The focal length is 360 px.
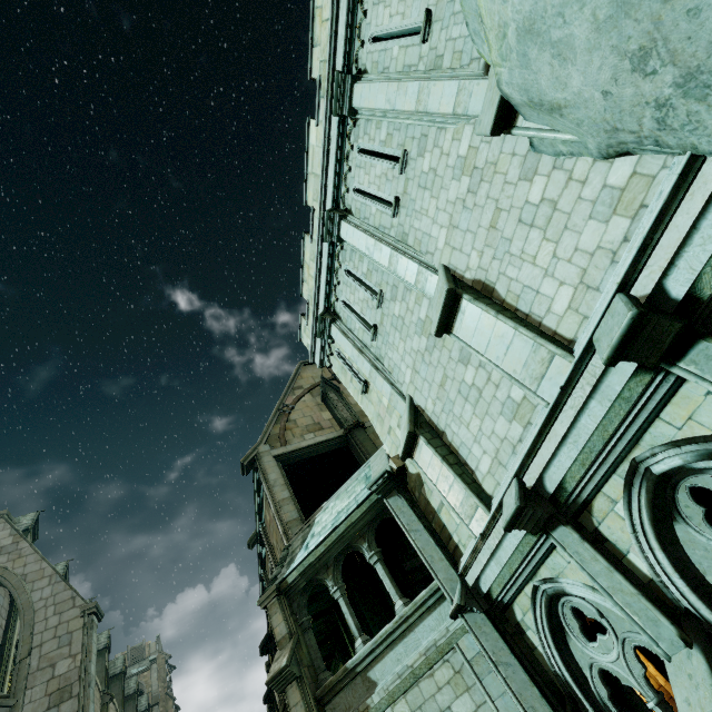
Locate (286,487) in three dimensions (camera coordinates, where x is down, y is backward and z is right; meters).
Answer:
(5.09, -13.73, -2.68)

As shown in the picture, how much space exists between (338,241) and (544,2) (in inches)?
311

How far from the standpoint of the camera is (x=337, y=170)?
1025 cm

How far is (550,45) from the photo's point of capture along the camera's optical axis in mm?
3396

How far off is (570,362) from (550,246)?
1669 millimetres

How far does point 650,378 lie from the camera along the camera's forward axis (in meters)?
4.02

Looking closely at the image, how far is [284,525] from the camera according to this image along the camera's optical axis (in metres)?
12.6

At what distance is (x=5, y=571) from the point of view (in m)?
14.5

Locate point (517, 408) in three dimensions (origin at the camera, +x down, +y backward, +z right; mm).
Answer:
(879, -5922, 2693)

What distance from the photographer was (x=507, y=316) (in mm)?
5574

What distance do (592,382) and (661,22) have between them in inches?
135

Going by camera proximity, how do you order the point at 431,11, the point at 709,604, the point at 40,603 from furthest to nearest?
the point at 40,603 > the point at 431,11 > the point at 709,604

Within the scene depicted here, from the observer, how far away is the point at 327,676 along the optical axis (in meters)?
8.69

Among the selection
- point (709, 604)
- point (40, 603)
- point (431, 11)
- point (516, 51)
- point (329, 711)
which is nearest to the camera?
point (516, 51)

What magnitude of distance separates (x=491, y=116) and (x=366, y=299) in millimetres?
5938

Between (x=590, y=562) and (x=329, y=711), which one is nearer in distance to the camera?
(x=590, y=562)

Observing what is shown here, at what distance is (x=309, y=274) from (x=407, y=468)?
7.81 m

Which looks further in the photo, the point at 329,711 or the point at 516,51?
the point at 329,711

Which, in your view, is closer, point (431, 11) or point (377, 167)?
point (431, 11)

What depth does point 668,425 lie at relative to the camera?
4164 millimetres

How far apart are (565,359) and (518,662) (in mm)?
5680

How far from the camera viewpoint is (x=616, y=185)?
417 centimetres

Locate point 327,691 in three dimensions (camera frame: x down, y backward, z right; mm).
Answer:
(7810, -8289, -661)
